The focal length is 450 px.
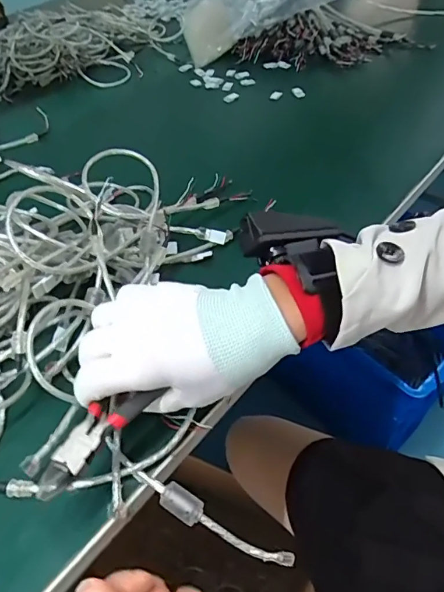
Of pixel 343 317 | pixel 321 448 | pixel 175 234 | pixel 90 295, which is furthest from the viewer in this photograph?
pixel 321 448

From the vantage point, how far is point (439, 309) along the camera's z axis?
307mm

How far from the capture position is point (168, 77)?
27.89 inches

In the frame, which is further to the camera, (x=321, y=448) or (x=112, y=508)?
(x=321, y=448)

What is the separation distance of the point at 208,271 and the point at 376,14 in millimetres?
645

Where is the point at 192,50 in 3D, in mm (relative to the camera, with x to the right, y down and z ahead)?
(-51, -424, 749)

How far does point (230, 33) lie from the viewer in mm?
729

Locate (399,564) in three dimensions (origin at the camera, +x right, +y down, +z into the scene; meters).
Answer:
(0.167, 0.252, 0.456)

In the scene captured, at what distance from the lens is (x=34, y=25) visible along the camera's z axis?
704 mm

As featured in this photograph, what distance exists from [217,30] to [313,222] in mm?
561

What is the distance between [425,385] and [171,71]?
2.229 feet

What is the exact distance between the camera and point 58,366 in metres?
0.35

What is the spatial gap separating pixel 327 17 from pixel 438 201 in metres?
0.84

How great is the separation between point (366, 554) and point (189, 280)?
32.8cm

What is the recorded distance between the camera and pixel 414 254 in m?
0.29

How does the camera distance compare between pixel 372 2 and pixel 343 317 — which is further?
pixel 372 2

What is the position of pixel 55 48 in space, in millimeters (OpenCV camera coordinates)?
(-272, -404, 697)

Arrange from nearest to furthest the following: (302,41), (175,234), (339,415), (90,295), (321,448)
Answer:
1. (90,295)
2. (175,234)
3. (321,448)
4. (302,41)
5. (339,415)

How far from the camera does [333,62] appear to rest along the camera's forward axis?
0.68 metres

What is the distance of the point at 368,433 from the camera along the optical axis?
0.93 meters

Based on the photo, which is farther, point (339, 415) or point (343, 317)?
point (339, 415)

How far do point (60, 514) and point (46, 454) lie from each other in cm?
3.8

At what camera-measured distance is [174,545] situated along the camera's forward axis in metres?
0.92
